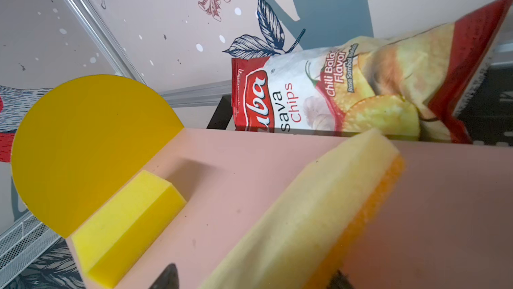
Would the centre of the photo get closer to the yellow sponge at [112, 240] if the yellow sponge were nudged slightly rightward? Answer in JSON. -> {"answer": "yes"}
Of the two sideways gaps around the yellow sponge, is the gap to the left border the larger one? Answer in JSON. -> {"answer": "no"}
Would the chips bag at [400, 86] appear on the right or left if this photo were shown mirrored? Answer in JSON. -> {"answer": "left"}
